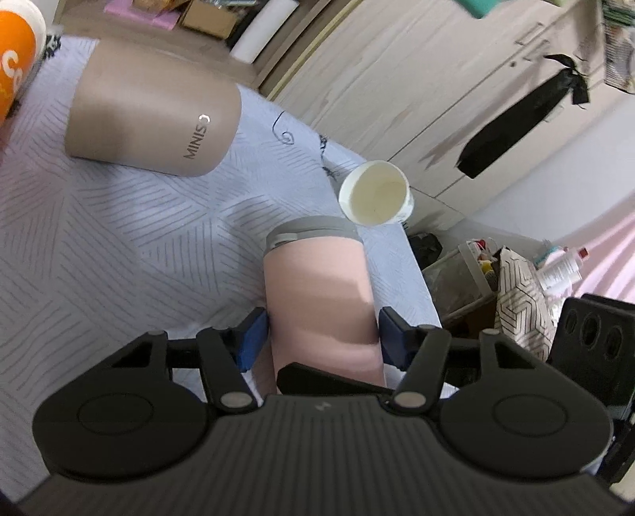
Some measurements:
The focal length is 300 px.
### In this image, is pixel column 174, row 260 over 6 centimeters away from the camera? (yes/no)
yes

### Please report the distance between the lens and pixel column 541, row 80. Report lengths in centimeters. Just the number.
58.6

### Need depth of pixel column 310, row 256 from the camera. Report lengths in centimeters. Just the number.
14.6

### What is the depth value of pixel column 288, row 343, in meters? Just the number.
0.137

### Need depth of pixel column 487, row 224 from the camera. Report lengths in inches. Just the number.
49.2

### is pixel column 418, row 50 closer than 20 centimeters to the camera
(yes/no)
no

